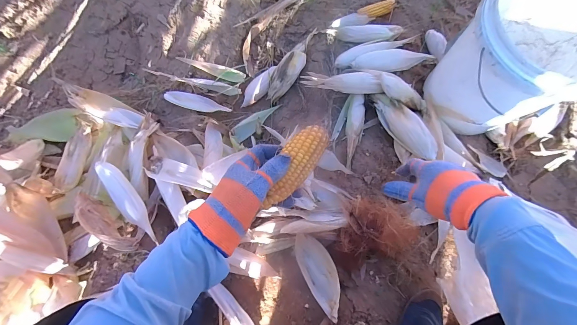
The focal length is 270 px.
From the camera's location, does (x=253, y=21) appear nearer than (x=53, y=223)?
No

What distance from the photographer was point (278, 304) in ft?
2.164

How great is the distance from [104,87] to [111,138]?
0.944ft

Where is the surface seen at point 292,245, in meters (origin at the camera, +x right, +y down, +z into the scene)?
(0.011, 0.211, 0.702)

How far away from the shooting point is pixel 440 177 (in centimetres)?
32.8

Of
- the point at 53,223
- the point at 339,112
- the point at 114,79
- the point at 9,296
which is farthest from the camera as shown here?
the point at 114,79

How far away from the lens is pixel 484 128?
0.774 meters

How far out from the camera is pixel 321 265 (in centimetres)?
67.5

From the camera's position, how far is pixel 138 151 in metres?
0.676

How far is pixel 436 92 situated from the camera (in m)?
0.768

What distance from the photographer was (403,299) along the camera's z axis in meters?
0.663

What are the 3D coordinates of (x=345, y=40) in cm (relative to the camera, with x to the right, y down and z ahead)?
(18.8, -40.4, 90.6)

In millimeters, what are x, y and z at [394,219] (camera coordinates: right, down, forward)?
(255, 138, 663)

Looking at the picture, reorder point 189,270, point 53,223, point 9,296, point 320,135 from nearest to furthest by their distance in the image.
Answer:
point 189,270
point 320,135
point 9,296
point 53,223

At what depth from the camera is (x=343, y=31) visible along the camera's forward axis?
910mm

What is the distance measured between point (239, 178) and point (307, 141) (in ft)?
0.300

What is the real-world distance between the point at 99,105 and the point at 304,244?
2.212 ft

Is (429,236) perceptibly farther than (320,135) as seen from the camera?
Yes

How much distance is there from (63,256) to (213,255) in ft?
1.795

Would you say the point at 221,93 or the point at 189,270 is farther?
the point at 221,93

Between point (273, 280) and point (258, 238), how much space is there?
108 millimetres

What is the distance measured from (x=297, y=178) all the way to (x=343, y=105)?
0.538 meters

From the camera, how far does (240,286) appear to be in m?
0.698
